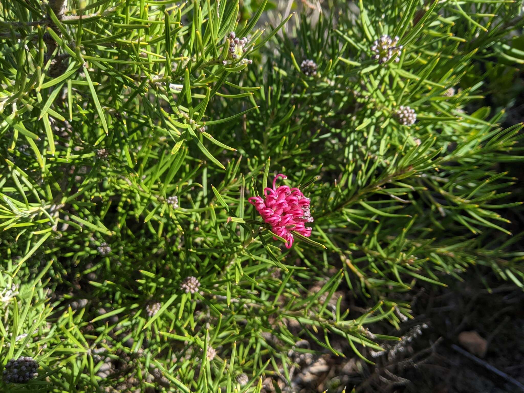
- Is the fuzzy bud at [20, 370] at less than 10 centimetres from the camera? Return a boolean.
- False
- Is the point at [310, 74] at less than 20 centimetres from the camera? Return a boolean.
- False
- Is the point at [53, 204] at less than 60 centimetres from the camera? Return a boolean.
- True
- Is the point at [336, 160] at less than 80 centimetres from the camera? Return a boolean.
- True
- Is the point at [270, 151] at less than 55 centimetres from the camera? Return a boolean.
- True
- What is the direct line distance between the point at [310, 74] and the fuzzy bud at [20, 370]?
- 0.257 metres.
